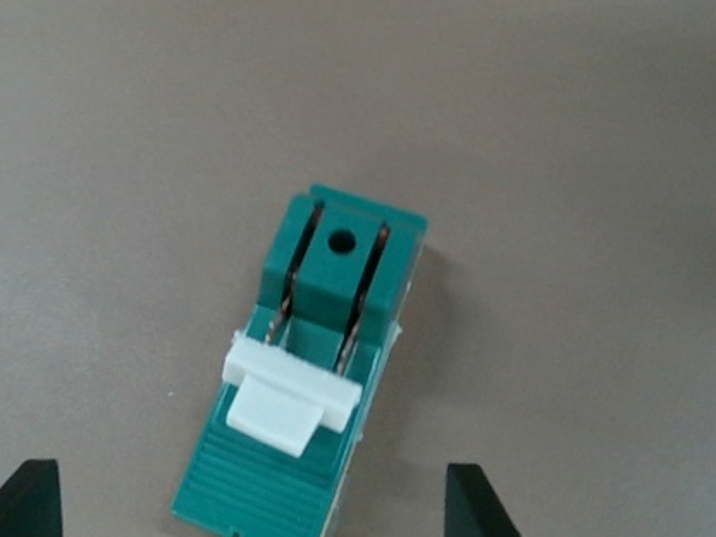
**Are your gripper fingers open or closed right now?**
My gripper fingers are open, spread well apart.

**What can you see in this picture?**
A green knife switch with a white handle lies on a plain greyish-brown surface, with two dark gripper fingers at the bottom edge.

**Estimate how far from the lens the switch at <324, 329> is.**
209 millimetres

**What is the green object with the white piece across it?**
A knife switch

